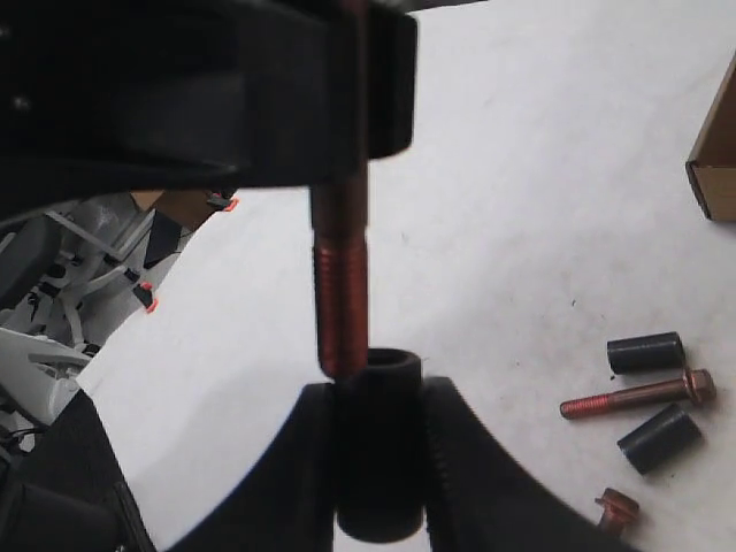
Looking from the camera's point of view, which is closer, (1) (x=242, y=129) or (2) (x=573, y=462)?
(1) (x=242, y=129)

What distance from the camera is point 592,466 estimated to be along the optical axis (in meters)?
0.272

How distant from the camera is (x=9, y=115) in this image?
0.087 meters

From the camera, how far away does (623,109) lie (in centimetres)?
37.5

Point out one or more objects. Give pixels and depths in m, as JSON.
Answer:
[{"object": "short black cylindrical sleeve", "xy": [377, 460], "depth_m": 0.104}]

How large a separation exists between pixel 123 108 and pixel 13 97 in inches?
0.76

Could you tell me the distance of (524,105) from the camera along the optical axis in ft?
1.435

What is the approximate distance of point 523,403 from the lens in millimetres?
308

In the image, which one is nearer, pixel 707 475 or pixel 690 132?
pixel 707 475

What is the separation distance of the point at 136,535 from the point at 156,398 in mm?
128

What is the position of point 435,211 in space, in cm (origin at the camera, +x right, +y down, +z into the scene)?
(4.8, -3.1, 43.3)

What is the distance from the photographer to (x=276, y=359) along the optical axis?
454 millimetres

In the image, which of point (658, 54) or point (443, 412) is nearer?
point (443, 412)

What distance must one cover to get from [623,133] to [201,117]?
0.346m

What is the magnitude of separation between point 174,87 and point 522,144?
1.215 ft

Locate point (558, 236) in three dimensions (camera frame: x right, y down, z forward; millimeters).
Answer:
(115, -10, 352)

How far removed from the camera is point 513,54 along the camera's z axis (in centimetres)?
48.3

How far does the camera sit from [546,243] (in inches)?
13.97
